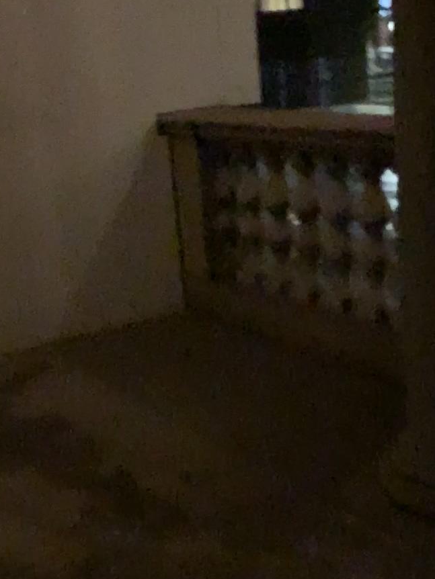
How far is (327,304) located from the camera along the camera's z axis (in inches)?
181

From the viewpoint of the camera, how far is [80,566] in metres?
2.91

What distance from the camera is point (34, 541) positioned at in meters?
3.09

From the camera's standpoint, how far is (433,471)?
283 cm

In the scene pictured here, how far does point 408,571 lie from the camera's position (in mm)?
2722

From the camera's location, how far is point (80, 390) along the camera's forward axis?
436 centimetres

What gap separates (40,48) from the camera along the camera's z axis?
16.2 feet

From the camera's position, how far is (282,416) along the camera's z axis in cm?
392

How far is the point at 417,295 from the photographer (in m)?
2.74
